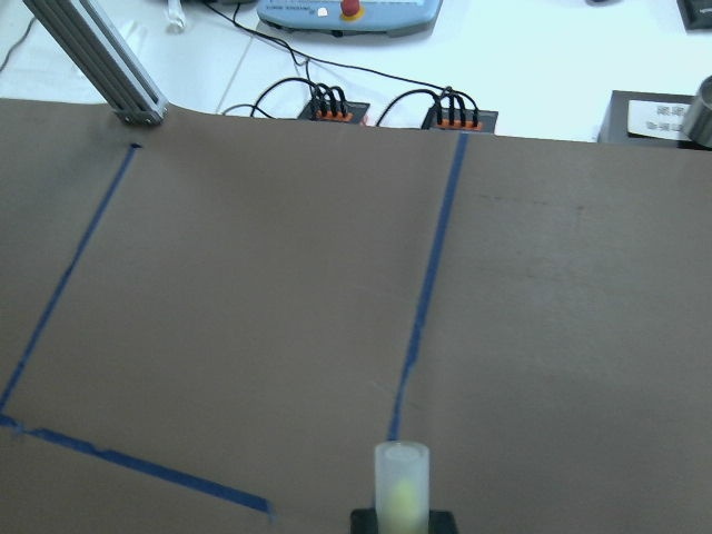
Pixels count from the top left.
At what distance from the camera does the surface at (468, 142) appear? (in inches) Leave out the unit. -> 22.3
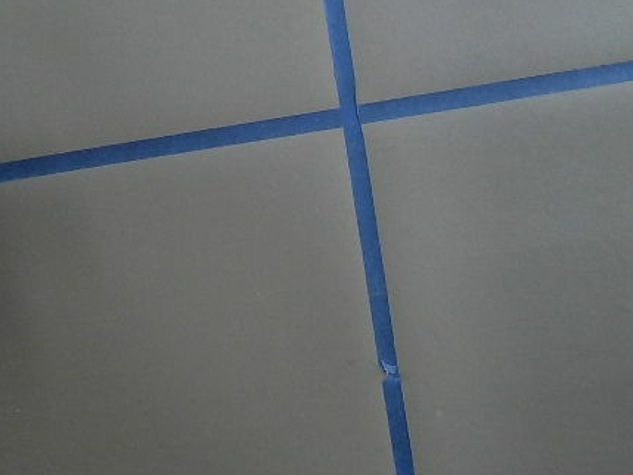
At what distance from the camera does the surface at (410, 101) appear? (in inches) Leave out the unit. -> 13.8
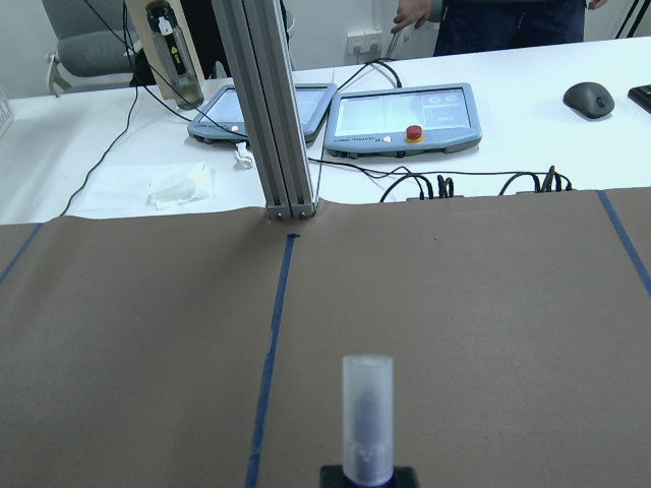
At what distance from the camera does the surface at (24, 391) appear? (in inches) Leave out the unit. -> 19.7
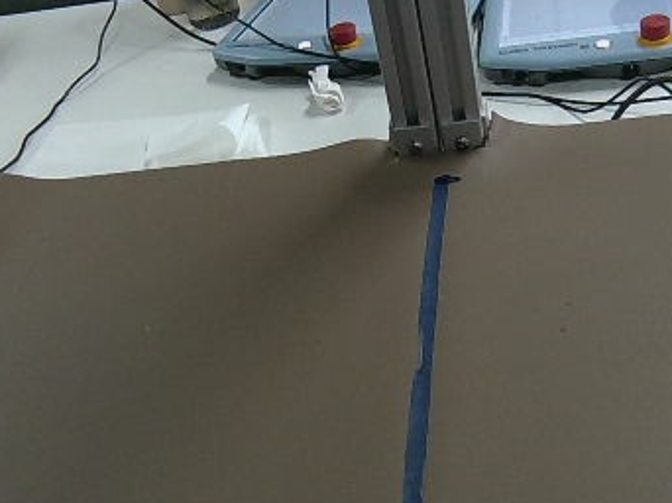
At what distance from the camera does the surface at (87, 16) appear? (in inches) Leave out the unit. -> 53.4
